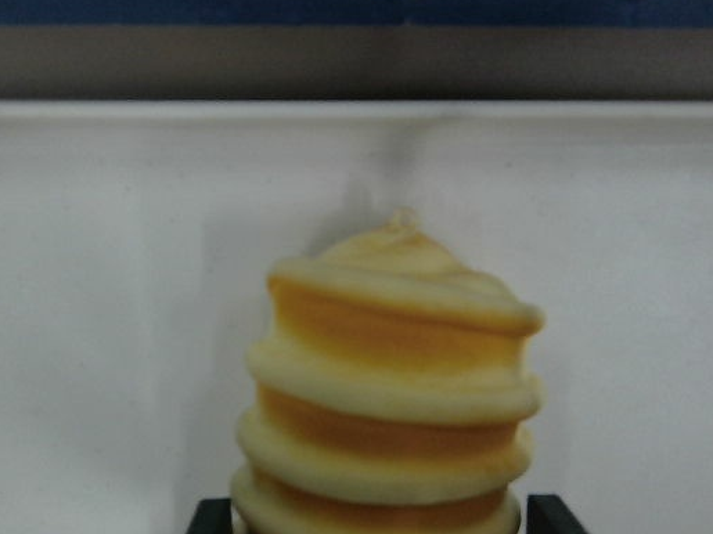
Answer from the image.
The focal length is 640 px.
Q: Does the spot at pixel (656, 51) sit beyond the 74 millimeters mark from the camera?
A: yes
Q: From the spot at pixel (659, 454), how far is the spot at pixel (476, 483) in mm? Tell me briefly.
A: The distance is about 84 millimeters.
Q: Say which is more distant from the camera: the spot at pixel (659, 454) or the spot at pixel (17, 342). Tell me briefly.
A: I think the spot at pixel (659, 454).
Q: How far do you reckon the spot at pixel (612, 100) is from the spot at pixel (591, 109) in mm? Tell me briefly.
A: It comes to 10 millimeters.
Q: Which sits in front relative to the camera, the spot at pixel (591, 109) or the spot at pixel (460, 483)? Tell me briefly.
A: That's the spot at pixel (460, 483).
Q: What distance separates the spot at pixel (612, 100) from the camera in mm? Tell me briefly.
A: About 159 millimeters from the camera.
